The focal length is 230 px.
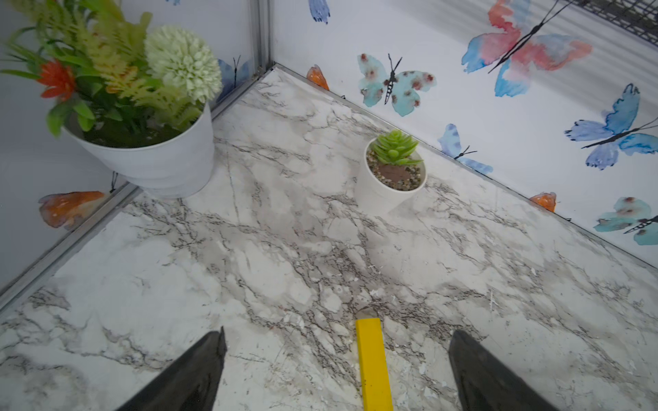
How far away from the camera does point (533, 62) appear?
346 mm

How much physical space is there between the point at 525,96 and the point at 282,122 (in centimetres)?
41.0

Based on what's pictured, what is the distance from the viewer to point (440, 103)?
0.440 m

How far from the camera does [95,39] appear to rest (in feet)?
0.460

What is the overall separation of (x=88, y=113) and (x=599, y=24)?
0.568 m

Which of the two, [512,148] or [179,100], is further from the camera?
[512,148]

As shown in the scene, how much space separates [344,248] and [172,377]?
0.912 ft

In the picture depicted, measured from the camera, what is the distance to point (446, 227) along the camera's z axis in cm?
39.4

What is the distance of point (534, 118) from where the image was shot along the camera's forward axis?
0.395 meters

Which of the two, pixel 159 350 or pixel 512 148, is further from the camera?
pixel 512 148

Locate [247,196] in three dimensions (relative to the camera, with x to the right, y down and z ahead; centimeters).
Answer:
(-12.5, -1.8, 34.0)

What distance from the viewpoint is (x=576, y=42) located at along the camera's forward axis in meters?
0.314

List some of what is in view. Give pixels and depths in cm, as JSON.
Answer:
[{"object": "bench", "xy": [249, 249], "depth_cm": 30.8}, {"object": "yellow bar", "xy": [372, 363], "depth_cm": 26.7}]

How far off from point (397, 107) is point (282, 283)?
0.392 m

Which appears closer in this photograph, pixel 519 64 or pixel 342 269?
pixel 342 269

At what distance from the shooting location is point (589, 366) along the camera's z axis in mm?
337

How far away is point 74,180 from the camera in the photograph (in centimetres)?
29.5

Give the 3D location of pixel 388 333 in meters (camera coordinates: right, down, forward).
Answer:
(0.074, 0.151, 0.299)
